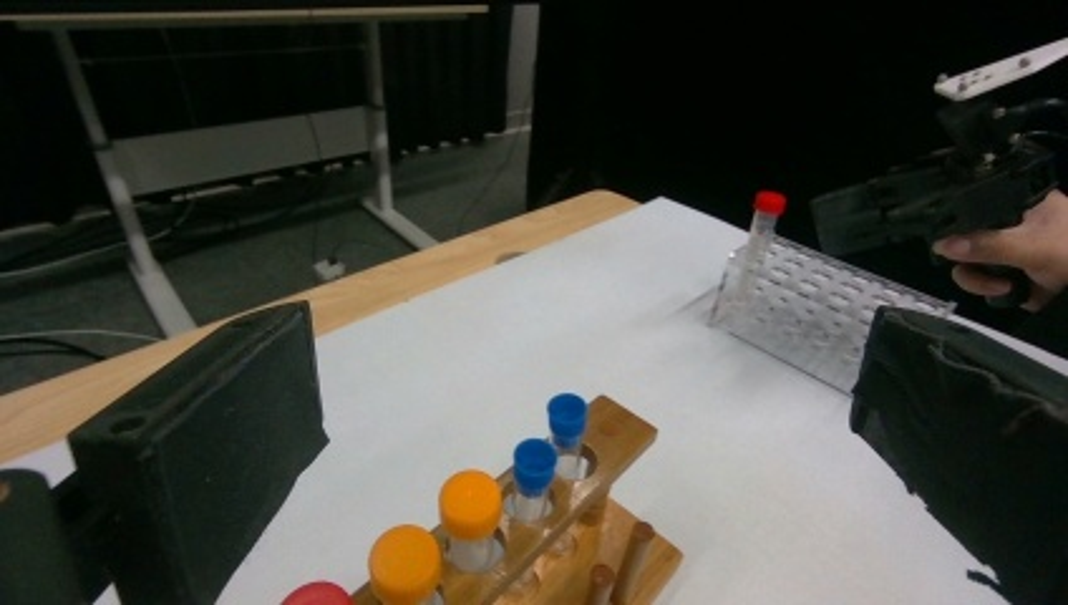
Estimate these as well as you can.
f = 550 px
Ignore everything else; how wide is the blue cap at <535, 452>? Tell me briefly.
Answer: Best guess: 1.5 centimeters.
Can you tell how far the red cap at <769, 202> is from the camera? Answer in a sentence.
Answer: That's 42.1 centimeters.
distance camera the orange-capped tube at <406, 550>
Answer in a sentence.
Answer: The camera is 16.3 centimeters from the orange-capped tube at <406, 550>.
